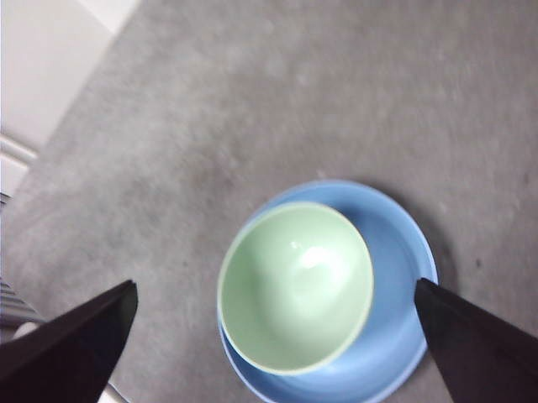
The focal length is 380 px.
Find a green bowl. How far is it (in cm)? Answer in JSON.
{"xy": [296, 290], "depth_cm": 36.0}
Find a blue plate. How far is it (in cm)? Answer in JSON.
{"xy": [383, 356], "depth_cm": 30.5}
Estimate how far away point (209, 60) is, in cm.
59.9
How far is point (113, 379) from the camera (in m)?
0.427
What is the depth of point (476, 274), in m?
0.297
